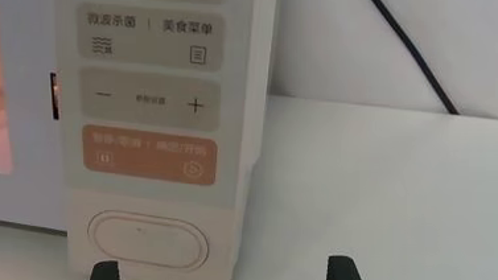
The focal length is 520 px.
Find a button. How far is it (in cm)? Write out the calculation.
Location: (139, 238)
Edges: (89, 231), (208, 249)
Size in the image = √((208 − 89)² + (249 − 231)²) = 120 px
Physical size ≈ 5.6 cm
Depth = focal length × physical size ÷ size in the image = 520 × 5.6 ÷ 120 = 24.3 cm
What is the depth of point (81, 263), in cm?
25.4
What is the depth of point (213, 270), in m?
0.241
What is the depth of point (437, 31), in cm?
45.1
